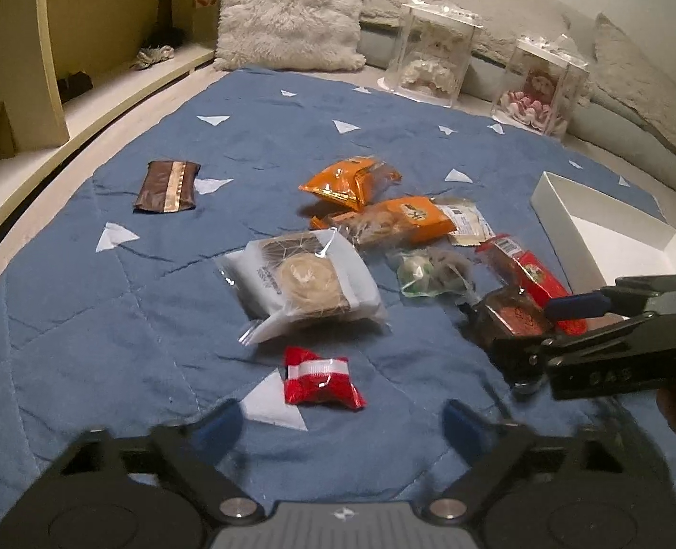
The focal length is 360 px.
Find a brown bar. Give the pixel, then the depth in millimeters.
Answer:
(168,193), 289 millimeters

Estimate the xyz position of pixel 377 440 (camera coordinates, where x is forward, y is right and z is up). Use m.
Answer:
(0.182, 0.022, -0.092)

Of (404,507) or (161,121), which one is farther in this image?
(161,121)

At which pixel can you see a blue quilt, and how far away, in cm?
[105,317], 19.8 cm

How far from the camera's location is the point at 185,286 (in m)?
0.23

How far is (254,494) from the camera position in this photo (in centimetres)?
14.8

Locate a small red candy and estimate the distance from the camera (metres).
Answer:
(320, 379), 0.191 metres

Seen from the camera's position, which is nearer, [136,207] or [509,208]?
[136,207]

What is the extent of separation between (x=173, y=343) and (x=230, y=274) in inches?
2.47

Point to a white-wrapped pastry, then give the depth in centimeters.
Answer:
(306, 279), 22.3 centimeters

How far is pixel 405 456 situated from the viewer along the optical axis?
0.580ft

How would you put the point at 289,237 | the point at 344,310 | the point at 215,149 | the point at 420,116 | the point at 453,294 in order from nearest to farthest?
1. the point at 344,310
2. the point at 289,237
3. the point at 453,294
4. the point at 215,149
5. the point at 420,116

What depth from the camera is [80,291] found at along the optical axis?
207mm

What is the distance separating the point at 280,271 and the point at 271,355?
0.173ft

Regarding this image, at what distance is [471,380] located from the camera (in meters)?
0.22

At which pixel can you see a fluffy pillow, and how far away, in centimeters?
[292, 23], 59.4 centimeters

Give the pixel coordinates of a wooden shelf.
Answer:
[49, 70]

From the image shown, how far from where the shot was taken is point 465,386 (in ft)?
0.72

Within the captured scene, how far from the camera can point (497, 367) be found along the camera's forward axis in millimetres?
229

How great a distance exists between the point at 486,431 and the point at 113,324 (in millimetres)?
218

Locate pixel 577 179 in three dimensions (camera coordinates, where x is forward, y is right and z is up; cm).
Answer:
(52.0, 42.7, 18.8)

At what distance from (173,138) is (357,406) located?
0.37 metres

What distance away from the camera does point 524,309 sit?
0.25m
